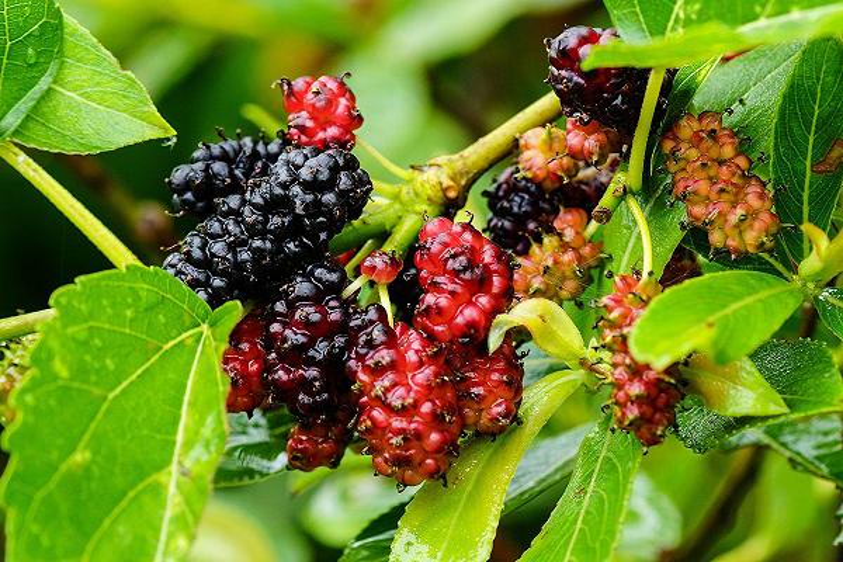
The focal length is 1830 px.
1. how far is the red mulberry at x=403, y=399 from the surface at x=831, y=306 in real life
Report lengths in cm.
5.4
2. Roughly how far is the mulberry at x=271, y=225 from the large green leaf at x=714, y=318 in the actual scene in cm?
6.1
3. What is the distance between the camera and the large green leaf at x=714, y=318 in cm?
20.2
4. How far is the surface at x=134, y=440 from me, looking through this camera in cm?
21.1
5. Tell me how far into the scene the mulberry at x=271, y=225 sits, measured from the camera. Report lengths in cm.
23.3
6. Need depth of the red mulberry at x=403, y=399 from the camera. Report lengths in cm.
21.9
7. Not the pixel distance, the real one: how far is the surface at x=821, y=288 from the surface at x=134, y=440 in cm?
8.6
